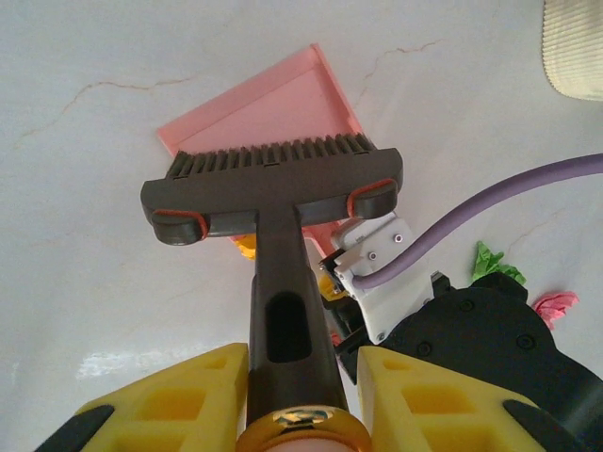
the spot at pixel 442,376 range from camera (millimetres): 74
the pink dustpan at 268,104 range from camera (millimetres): 300
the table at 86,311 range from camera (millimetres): 277
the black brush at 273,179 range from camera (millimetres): 199
